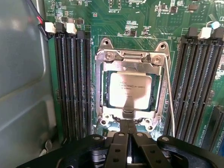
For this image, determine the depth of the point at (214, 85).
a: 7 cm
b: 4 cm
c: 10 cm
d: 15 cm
d
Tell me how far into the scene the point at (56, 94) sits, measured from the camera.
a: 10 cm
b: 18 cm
b
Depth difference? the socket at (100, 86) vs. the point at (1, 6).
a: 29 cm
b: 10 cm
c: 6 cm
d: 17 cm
c
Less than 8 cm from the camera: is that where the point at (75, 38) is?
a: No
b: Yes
a
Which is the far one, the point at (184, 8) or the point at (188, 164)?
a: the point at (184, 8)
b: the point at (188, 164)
a
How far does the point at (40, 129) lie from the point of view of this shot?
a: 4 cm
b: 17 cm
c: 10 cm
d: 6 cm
b
